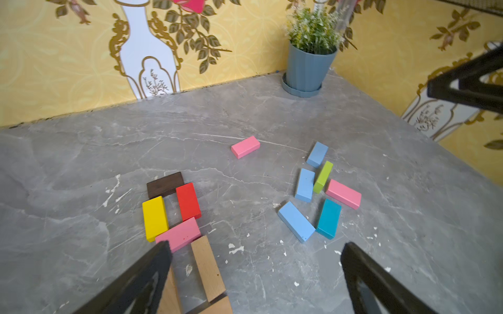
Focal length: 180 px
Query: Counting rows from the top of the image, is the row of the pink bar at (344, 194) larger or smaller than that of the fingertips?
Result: smaller
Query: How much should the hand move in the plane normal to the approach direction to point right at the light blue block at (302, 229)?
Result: 0.081 m to the right, 0.147 m down
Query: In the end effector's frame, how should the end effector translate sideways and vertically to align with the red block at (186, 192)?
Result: 0.117 m to the left, 0.110 m down
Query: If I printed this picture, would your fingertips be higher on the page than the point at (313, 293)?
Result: yes
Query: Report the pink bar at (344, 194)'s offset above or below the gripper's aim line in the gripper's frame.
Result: 0.129 m down
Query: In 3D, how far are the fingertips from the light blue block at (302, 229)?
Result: 0.218 m
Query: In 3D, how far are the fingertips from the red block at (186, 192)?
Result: 0.242 m
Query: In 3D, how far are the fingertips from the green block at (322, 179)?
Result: 0.269 m
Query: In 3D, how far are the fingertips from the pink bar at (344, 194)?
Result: 0.293 m
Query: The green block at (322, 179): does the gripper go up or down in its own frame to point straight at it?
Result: down
